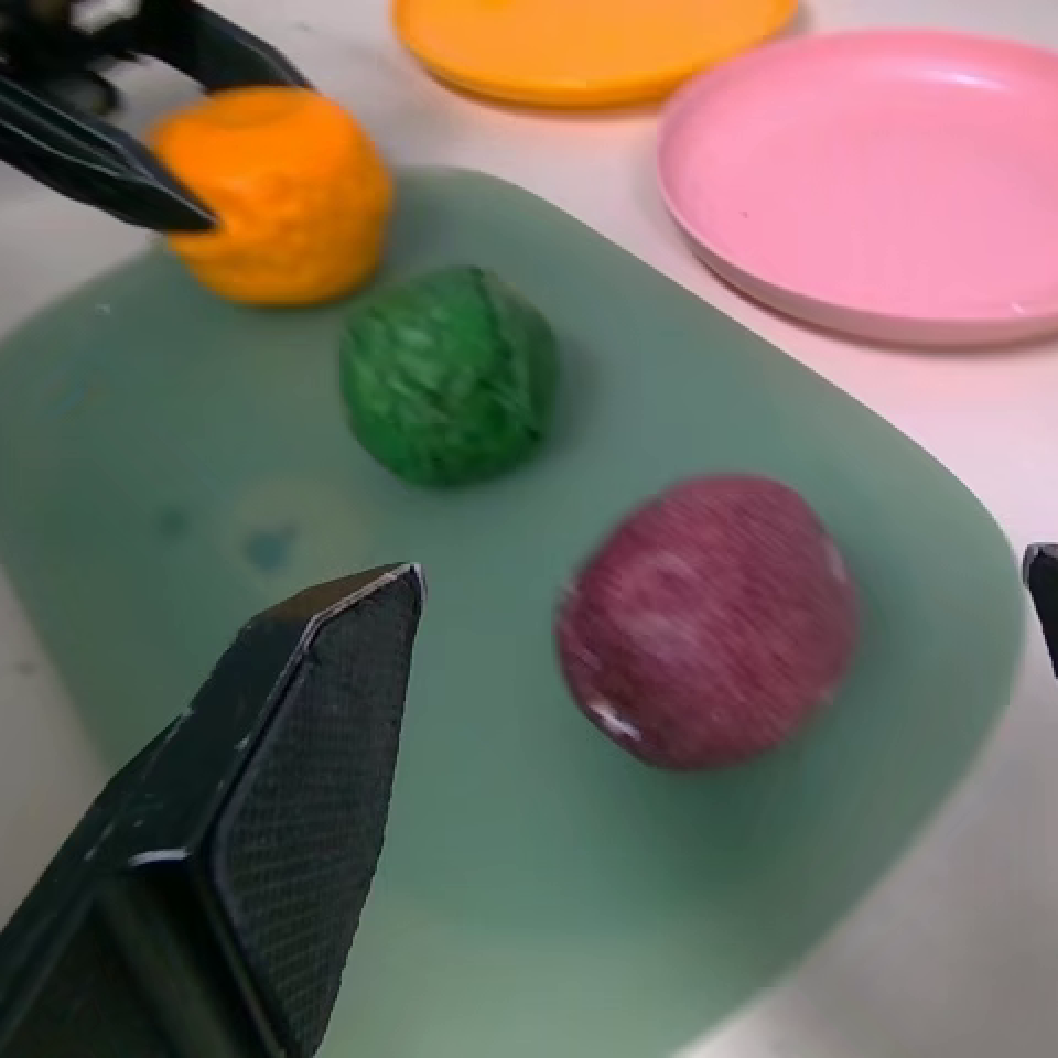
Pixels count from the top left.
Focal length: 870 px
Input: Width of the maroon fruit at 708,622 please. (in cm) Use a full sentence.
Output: From the image, the width of the maroon fruit at 708,622 is estimated at 6.0 centimetres.
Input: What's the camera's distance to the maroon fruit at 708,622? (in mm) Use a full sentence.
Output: The range from the camera to the maroon fruit at 708,622 is 161 millimetres.
